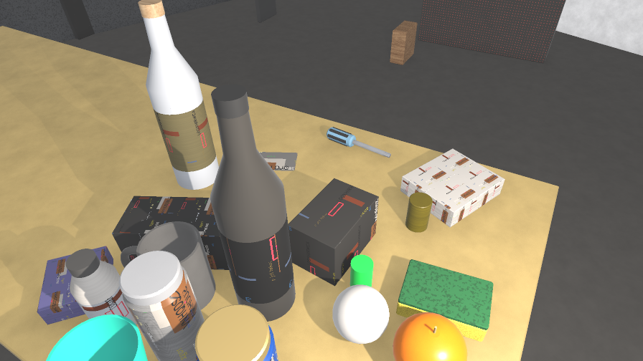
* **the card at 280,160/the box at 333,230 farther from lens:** the card
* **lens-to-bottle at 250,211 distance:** 0.40 meters
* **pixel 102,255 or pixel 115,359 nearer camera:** pixel 115,359
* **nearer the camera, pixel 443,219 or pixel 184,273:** pixel 184,273
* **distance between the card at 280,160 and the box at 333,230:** 0.28 meters
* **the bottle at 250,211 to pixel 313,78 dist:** 2.12 meters
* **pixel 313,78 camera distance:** 2.43 meters
